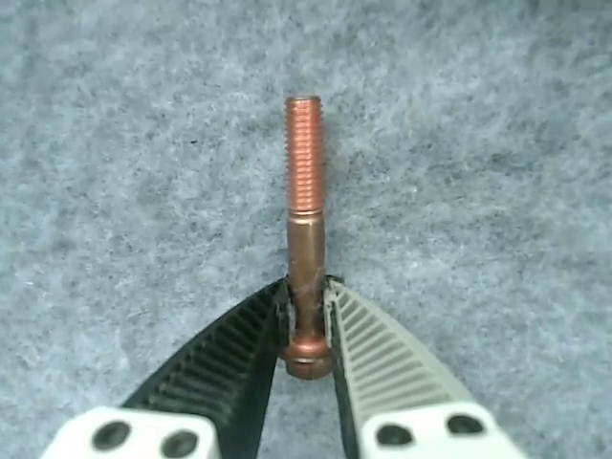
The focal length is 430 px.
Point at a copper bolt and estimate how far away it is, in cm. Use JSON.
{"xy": [306, 239], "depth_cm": 11.2}
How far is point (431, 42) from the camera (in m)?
0.108
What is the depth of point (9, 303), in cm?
14.6
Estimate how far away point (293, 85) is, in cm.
11.5
